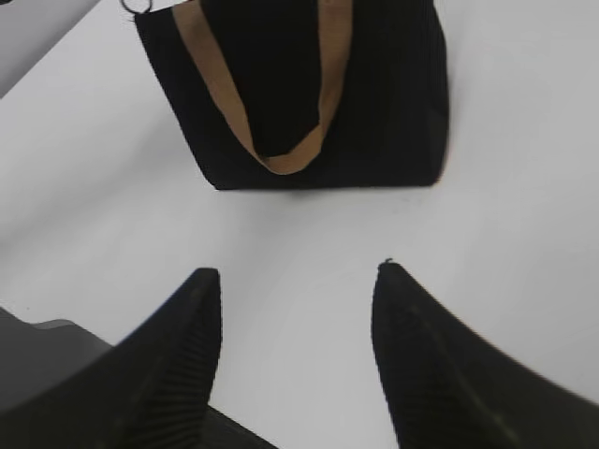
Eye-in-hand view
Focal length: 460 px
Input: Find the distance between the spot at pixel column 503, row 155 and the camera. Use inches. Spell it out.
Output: seventeen inches
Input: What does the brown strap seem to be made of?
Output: Fabric webbing or something similar
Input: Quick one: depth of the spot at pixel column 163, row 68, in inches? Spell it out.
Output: fifteen inches
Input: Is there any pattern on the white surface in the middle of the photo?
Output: No, it looks plain, with only soft shading on it.
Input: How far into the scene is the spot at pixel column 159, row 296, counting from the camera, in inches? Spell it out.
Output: nineteen inches
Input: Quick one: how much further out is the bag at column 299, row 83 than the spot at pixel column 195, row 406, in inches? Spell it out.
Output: eleven inches
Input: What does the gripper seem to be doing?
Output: It seems to be reaching toward a bag lying on a white surface.
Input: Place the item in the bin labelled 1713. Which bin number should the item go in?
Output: The item should go in bin 1713.
